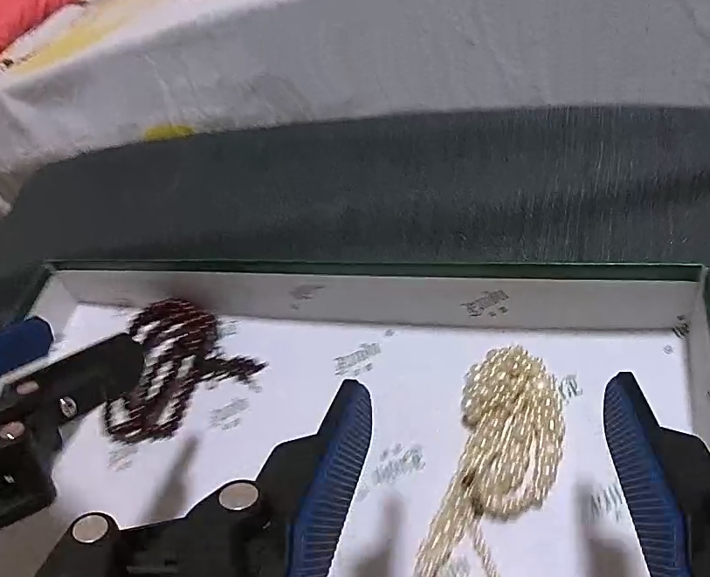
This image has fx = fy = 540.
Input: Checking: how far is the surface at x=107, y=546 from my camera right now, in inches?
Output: 2.9
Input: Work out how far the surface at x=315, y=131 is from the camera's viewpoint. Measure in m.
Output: 0.354
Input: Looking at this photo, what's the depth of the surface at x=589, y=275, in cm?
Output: 16.2
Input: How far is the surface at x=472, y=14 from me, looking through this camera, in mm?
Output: 291
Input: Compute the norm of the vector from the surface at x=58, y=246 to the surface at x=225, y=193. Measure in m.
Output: 0.159
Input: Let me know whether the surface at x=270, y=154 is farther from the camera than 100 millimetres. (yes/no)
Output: Yes.
